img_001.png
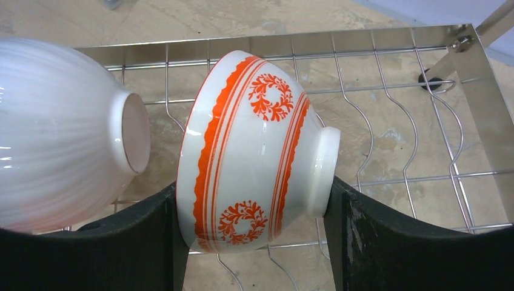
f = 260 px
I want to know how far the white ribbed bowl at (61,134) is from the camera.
5 inches
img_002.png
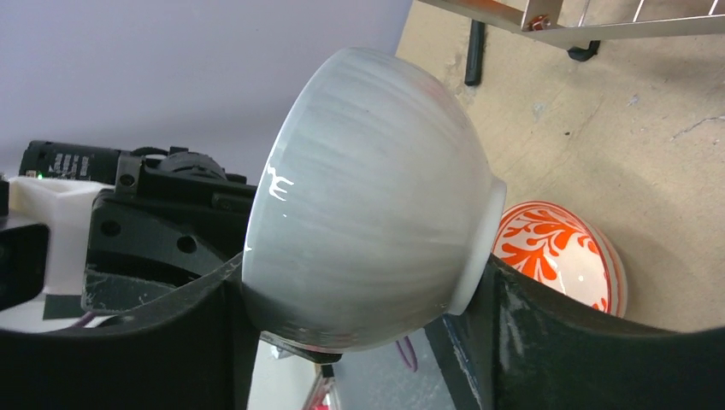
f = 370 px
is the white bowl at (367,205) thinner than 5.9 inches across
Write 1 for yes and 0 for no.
1
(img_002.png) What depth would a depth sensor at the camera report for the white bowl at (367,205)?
4 inches
